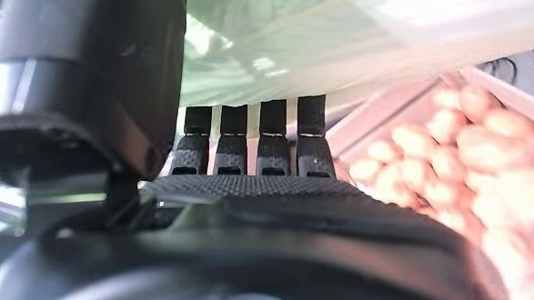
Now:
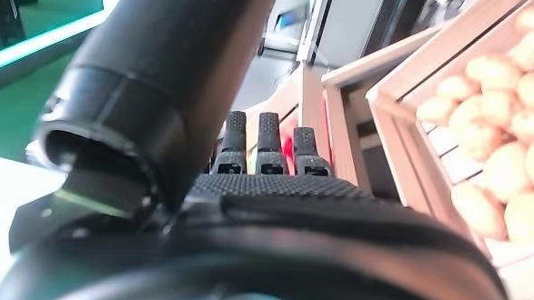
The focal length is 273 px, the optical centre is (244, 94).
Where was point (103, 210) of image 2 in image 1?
moved
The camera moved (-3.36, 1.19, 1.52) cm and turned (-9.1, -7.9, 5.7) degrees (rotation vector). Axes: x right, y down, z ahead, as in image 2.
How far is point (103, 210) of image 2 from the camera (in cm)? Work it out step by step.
Match in image 1: it moved, so can't triangulate
Estimated depth ≈ 5.2 cm
